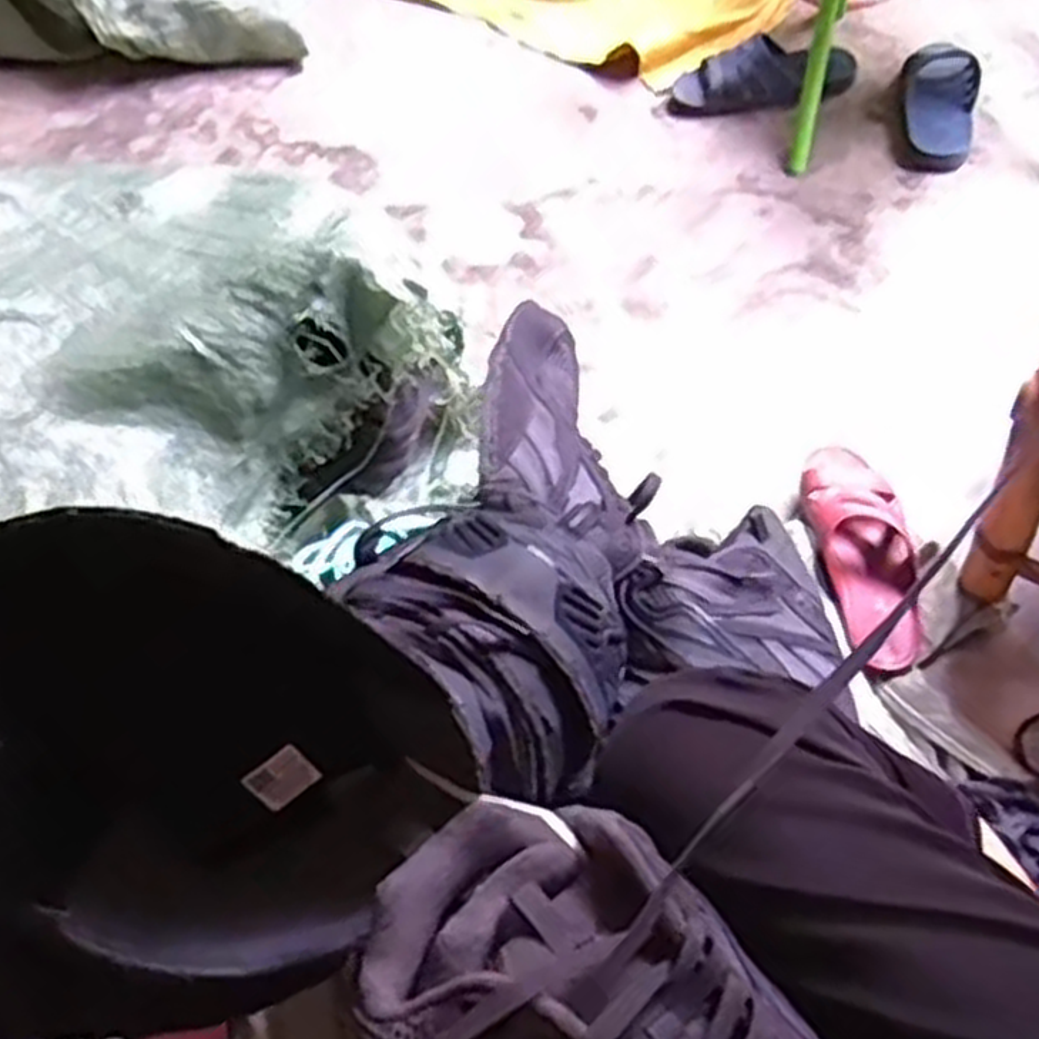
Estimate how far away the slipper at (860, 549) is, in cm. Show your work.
Opposite edges: (824, 447), (908, 671)
Actual size across the view ~ 21.8 cm
Size in pixels = sqrt((908 - 824)**2 + (671 - 447)**2) = 239 px
Focal length ~ 1070 px
Distance = focal length * actual size / size in pixels = 1070 * 21.8 / 239 = 97.6 cm
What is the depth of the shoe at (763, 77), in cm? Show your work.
Opposite edges: (672, 87), (857, 64)
Actual size across the view ~ 24.2 cm
Size in pixels = sqrt((857 - 672)**2 + (87 - 64)**2) = 186 px
Distance = focal length * actual size / size in pixels = 1070 * 24.2 / 186 = 139.2 cm
